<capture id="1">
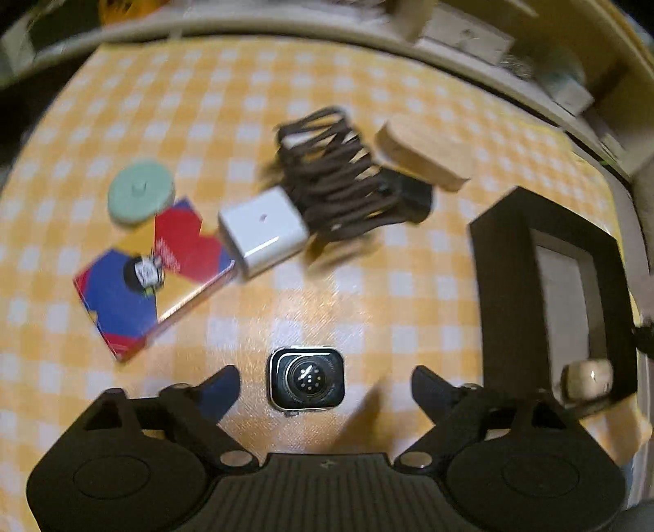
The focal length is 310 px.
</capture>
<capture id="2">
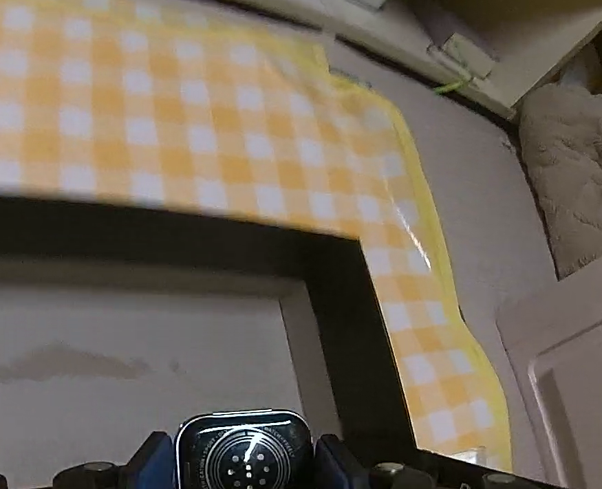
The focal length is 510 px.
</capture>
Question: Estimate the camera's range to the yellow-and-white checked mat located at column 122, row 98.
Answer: 28.6 centimeters.

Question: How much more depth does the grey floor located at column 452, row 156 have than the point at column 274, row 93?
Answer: 20.3 centimeters.

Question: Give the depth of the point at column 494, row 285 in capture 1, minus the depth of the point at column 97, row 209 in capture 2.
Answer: 4.0 centimeters.

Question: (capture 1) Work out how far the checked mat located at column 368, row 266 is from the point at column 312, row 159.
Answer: 8.3 centimeters.

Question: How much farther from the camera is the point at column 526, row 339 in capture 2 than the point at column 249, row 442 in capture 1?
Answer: 28.7 centimeters.

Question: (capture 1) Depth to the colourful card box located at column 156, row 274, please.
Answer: 15.5 centimeters.

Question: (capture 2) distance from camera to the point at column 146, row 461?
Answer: 11.1 centimeters.

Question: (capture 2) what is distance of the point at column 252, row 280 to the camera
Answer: 25.8 centimeters.

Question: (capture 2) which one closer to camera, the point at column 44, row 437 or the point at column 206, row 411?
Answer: The point at column 44, row 437.

